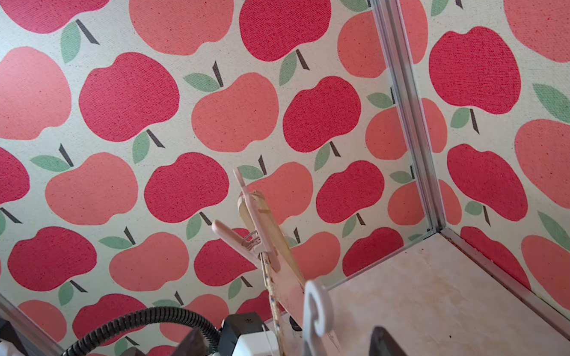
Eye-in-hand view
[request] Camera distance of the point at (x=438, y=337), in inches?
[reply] Roughly 21.4 in
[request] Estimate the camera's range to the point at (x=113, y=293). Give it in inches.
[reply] Roughly 28.0 in
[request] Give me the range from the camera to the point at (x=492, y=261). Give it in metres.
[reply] Roughly 0.641 m
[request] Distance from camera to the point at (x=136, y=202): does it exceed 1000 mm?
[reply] Nope
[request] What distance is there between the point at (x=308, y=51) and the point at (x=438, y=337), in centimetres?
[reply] Roughly 58.5 cm
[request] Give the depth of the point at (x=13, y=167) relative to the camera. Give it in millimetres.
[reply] Roughly 578 mm
